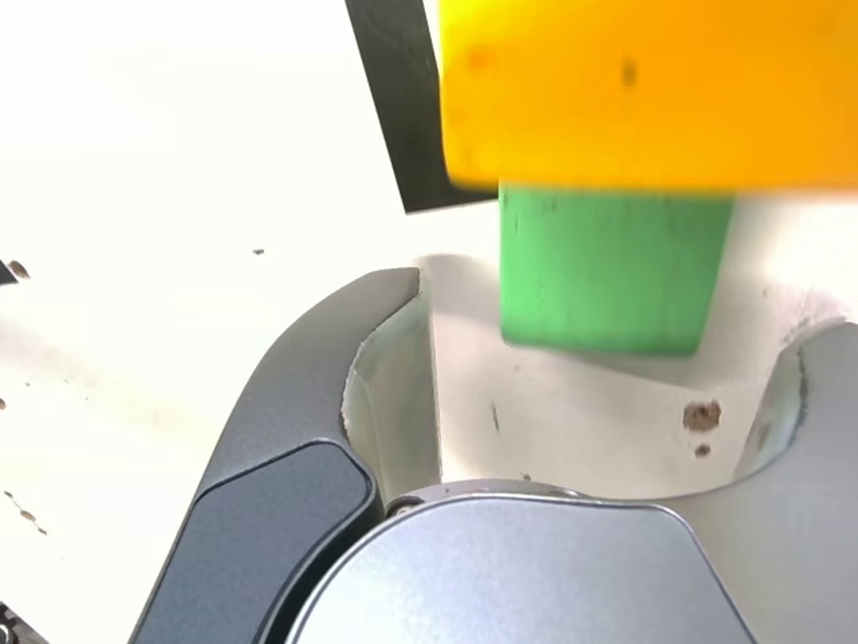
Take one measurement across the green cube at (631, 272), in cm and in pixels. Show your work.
Actual size ≈ 4.1 cm
Endpoints: (500, 267), (717, 276)
Apparent size = √((717 − 500)² + (276 − 267)²) = 217 px
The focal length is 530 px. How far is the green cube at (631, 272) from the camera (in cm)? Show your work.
Depth = focal length × actual size ÷ apparent size = 530 × 4.1 ÷ 217 = 10.0 cm
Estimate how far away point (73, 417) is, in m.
0.26
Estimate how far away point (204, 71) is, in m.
0.14
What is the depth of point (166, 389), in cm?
22.2
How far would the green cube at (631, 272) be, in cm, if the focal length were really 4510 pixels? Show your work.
Depth = focal length × actual size ÷ apparent size = 4510 × 4.1 ÷ 217 = 85.2 cm
